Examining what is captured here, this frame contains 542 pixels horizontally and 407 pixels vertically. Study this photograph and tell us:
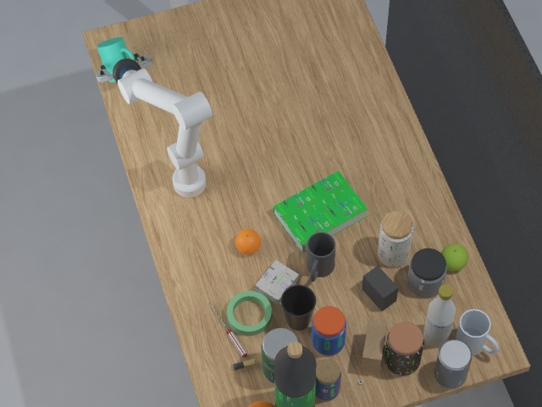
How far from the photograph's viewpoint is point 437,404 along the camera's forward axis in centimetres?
377.3

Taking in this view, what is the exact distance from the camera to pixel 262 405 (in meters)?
2.911

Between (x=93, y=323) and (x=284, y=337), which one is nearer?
(x=284, y=337)

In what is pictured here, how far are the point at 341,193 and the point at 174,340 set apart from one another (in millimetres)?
908

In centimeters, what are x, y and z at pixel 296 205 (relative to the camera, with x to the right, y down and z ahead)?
(6.2, 0.5, 320.6)

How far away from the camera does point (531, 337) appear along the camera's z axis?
3435 millimetres

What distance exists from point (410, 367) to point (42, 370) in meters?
1.302

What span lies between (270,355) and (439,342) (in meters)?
0.400

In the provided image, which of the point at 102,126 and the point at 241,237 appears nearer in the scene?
the point at 241,237

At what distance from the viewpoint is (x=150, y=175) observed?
329.6 cm

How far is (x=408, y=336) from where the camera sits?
293.4 centimetres

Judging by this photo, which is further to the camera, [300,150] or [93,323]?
[93,323]

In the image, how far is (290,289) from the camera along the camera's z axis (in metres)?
3.029

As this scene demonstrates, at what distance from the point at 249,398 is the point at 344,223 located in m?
0.487

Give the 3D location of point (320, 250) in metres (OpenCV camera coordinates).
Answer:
(0.117, 0.111, 3.165)

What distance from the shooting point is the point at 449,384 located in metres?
2.977

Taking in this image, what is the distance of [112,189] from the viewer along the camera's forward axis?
13.604 ft

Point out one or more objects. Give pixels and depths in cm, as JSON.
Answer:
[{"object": "screwdriver", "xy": [233, 337], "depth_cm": 305.8}, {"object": "book", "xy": [320, 209], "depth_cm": 319.9}]
